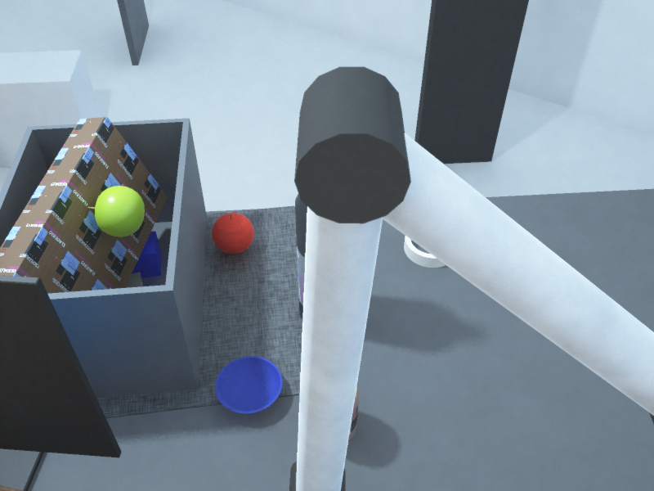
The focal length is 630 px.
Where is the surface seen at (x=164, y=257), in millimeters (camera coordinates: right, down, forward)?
(-288, 21, 1114)

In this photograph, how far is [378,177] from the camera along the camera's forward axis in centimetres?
31.0

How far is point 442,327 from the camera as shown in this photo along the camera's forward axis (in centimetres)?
101.2

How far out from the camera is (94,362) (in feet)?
2.81

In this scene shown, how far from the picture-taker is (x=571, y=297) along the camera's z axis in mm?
367

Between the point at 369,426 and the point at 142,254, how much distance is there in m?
0.47

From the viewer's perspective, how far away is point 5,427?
0.72m

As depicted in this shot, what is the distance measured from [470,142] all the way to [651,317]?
1.72 m

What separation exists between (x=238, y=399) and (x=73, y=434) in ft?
0.82

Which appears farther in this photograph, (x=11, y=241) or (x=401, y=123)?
(x=11, y=241)

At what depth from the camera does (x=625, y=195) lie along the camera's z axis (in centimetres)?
124.7

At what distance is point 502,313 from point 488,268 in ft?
2.35

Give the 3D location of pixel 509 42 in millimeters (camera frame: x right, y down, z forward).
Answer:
(680, -756, 2342)

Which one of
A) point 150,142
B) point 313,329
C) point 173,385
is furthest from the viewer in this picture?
point 150,142

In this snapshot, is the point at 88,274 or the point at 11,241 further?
the point at 88,274

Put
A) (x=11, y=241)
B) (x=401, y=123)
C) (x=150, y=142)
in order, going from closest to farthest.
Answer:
(x=401, y=123) → (x=11, y=241) → (x=150, y=142)

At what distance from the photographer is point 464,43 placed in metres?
2.33

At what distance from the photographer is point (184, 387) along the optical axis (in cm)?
91.9

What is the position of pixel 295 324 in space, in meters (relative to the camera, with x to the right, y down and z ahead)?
(-0.051, 0.127, 1.013)

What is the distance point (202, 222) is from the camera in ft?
3.67

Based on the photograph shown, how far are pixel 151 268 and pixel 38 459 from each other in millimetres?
347

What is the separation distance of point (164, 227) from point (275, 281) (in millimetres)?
251

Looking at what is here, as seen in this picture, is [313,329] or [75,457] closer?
[313,329]
